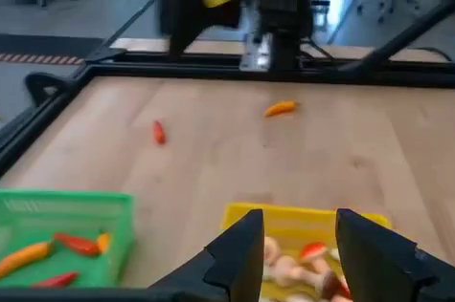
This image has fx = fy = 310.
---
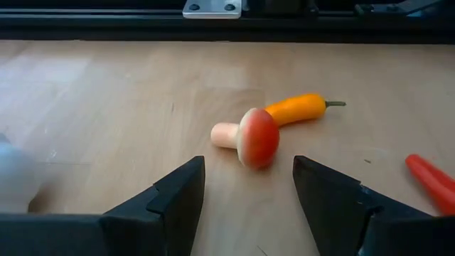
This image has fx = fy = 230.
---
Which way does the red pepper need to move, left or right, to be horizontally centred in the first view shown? right
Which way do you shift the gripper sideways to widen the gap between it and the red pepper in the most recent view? left
